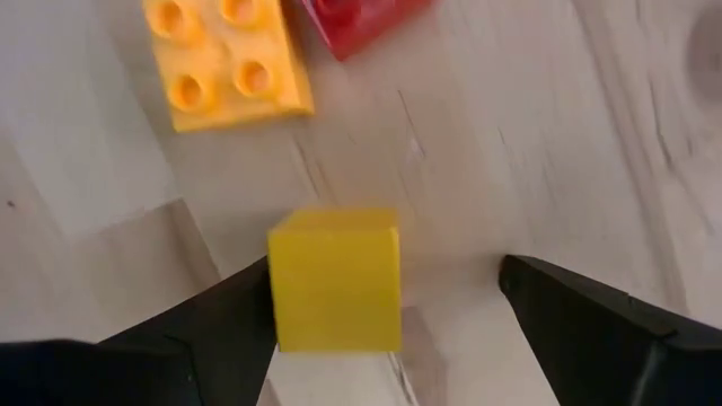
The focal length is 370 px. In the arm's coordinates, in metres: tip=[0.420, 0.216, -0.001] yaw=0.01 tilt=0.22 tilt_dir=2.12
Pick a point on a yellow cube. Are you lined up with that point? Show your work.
Yellow cube: at (332, 244)
Spot straight below the gripper: (403, 265)
Error right in the picture: about -0.015 m
Error up in the picture: about 0.013 m
Picture right, in the arm's axes = (cos(yaw), sin(yaw)) = (cos(0.01), sin(0.01)) = (1.000, 0.010)
Picture up, in the arm's axes = (-sin(yaw), cos(yaw)) = (-0.010, 1.000)
Move = error right * picture right + error up * picture up = -0.015 * (1.000, 0.010) + 0.013 * (-0.010, 1.000) = (-0.015, 0.013) m
Goal = tip + move = (0.420, 0.216) + (-0.015, 0.013) = (0.405, 0.229) m
Distance to move = sqrt((-0.015)^2 + 0.013^2) = 0.01985 m
Lined up (within 0.02 m)? 0.01985 < 0.02, so yes
